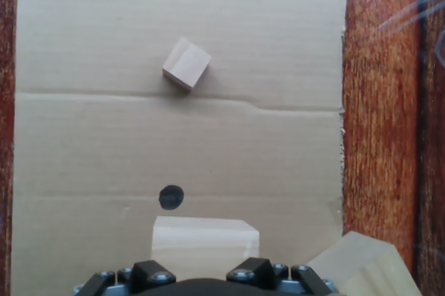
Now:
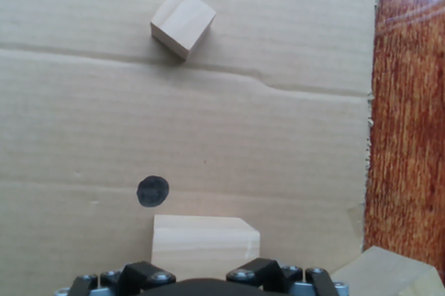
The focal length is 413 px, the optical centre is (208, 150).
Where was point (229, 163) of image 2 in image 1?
[230, 171]
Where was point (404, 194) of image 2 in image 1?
[374, 188]
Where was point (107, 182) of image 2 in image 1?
[135, 192]
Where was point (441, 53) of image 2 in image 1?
[400, 70]
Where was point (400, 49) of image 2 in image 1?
[365, 69]
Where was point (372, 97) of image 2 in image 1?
[343, 110]
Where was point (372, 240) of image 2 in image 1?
[351, 226]
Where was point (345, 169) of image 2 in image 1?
[324, 170]
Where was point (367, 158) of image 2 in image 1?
[342, 160]
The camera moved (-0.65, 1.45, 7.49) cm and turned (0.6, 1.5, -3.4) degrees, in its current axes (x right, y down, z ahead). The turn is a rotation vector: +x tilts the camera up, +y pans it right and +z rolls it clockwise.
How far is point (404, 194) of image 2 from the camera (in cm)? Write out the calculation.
Same point in image 1: (374, 188)
Lens distortion: small
With the camera's turn undone = (374, 188) rotated by (-0.6, -1.5, 3.4) degrees = (359, 201)
Shift in x = 359 − 404 = -45 px
Pixels from centre = 359 − 208 = 151 px
Depth = (focal length × move right − pixels from centre × move ahead) / shift = (413 × (-0.65) − 151 × 7.49) / (-45) = (-268.45 − 1130.99) / (-45) = -1399.44 / (-45) = 31.1 cm
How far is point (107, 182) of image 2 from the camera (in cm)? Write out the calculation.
Same point in image 1: (135, 192)
Lens distortion: small
With the camera's turn undone = (135, 192) rotated by (-0.6, -1.5, 3.4) degrees = (121, 192)
Shift in x = 121 − 107 = 14 px
Pixels from centre = 121 − 208 = -87 px
Depth = (focal length × move right − pixels from centre × move ahead) / shift = (413 × (-0.65) − (-87) × 7.49) / 14 = (-268.45 − (-651.63)) / 14 = 383.18 / 14 = 27.4 cm
